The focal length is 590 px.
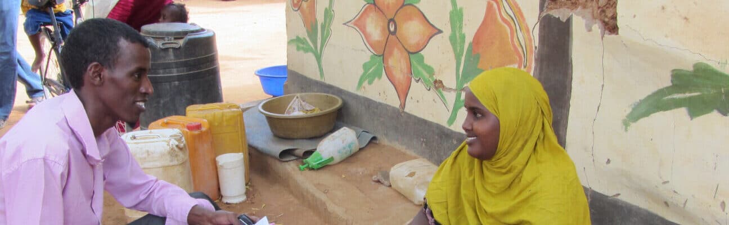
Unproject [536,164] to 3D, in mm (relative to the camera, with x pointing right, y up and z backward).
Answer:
(579, -175, -1969)

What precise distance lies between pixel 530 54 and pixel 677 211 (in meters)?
0.96

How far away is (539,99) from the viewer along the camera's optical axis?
1.94 m

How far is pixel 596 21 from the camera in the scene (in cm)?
246

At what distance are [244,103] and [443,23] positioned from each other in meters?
2.75

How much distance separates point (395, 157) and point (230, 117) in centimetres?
113

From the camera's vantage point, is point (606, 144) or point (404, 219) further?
point (404, 219)

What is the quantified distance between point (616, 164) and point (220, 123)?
8.07 feet

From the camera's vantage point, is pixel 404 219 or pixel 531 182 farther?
pixel 404 219

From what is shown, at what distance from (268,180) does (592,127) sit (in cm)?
239

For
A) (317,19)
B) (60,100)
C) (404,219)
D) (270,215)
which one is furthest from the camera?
(317,19)

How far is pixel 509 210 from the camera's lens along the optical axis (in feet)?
6.65

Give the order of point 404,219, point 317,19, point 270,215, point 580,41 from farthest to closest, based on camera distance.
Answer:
point 317,19 → point 270,215 → point 404,219 → point 580,41

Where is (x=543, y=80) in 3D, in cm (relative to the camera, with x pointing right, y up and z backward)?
(85, 15, -280)

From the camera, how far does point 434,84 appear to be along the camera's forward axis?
3.56 metres

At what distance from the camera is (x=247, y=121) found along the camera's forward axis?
189 inches

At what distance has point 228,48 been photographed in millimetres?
10500

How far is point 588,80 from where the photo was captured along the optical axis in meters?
2.55

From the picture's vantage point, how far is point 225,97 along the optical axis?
711 centimetres

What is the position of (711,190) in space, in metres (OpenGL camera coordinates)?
(1.28, -0.29, -2.16)

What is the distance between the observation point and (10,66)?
580 cm

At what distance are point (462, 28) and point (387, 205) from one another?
1.07m

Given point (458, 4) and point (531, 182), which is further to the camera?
point (458, 4)
